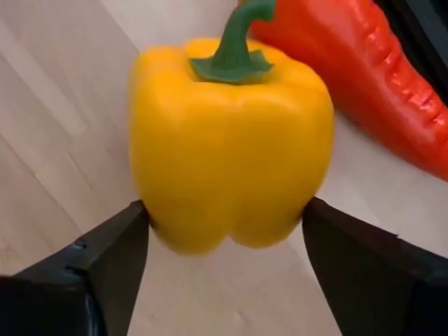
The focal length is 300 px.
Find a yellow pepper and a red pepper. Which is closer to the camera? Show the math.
Yellow pepper: pixel (232, 106), depth: about 8.6 cm
Red pepper: pixel (331, 33), depth: about 11.0 cm
Comparison: 8.6 < 11.0
Closer: yellow pepper
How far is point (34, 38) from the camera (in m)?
0.16
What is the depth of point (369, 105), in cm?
12.2
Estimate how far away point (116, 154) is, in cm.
16.6
